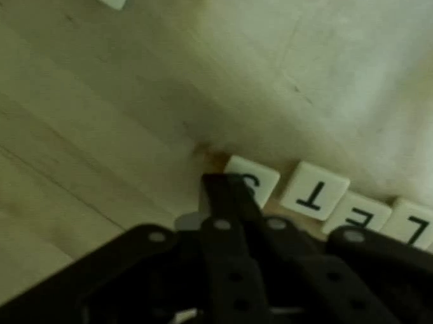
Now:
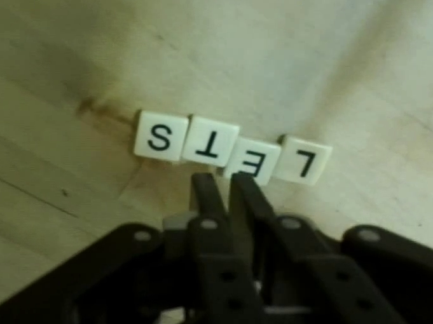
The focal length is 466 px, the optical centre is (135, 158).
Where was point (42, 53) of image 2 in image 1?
[166, 91]
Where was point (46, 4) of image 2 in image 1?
[181, 42]
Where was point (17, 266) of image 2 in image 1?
hidden
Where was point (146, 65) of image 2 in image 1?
[275, 115]
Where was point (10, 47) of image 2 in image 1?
[134, 80]
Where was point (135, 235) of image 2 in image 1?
on the gripper
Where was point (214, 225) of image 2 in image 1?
on the gripper
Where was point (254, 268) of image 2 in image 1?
on the gripper
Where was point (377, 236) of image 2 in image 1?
on the gripper
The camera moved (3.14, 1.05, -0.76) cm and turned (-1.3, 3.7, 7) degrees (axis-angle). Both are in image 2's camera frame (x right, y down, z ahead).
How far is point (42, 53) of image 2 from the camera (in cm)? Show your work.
Same point in image 1: (166, 91)
Lens distortion: small
Corrected for the turn = (166, 91) rotated by (1.3, -3.7, -7) degrees = (127, 79)
Shift in x = 127 − 42 = 85 px
Pixels from centre = 127 − 135 = -8 px
Depth = (focal length × move right − pixels from centre × move ahead) / shift = (466 × 3.14 − (-8) × (-0.76)) / 85 = (1463.24 − 6.08) / 85 = 1457.16 / 85 = 17.1 cm
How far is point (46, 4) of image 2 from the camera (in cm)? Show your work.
Same point in image 1: (181, 42)
Lens distortion: small
Corrected for the turn = (181, 42) rotated by (1.3, -3.7, -7) degrees = (136, 28)
Shift in x = 136 − 46 = 90 px
Pixels from centre = 136 − 135 = 1 px
Depth = (focal length × move right − pixels from centre × move ahead) / shift = (466 × 3.14 − 1 × (-0.76)) / 90 = (1463.24 − (-0.76)) / 90 = 1464 / 90 = 16.3 cm
